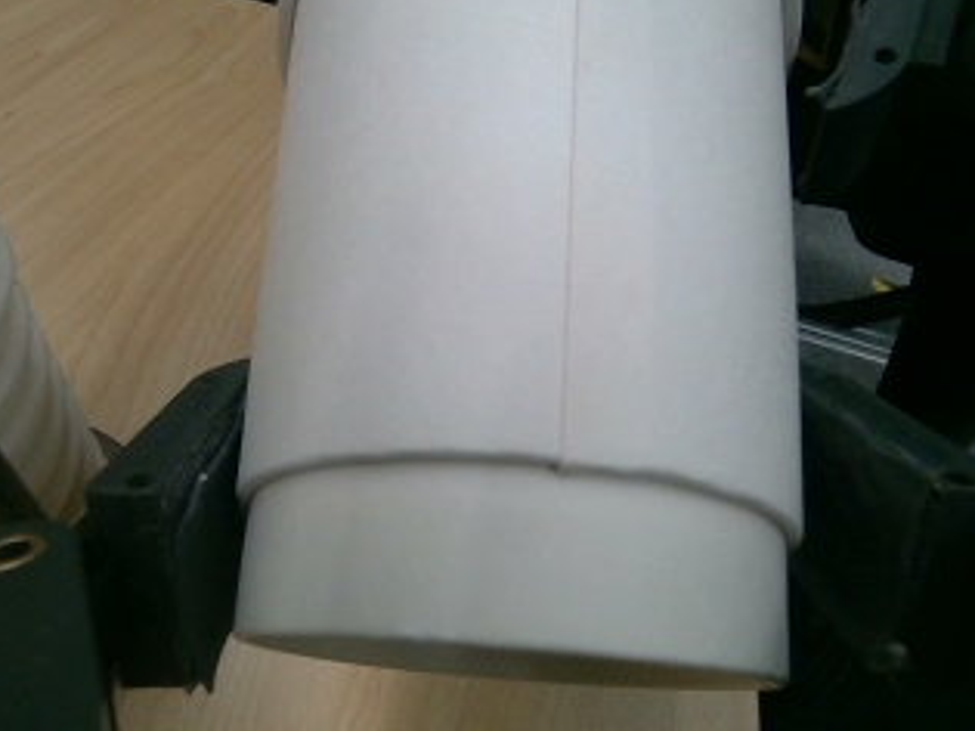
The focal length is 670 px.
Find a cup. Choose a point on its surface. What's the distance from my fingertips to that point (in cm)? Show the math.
Where the fingertips would meet: pixel (500, 404), depth ≈ 11.4 cm
Cup: pixel (515, 298), depth ≈ 6.4 cm
Ahead = object depth − fingertip depth = 6.4 − 11.4 = -5.0 cm
Right of the fingertips ≈ -0.3 cm
Down from the fingertips ≈ -1.3 cm
Distance = √(ahead² + right² + down²) = √((-5.0)² + (-0.3)² + (-1.3)²) = 5.2 cm
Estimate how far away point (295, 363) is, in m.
0.069
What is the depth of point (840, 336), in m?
1.150
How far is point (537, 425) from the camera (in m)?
0.060
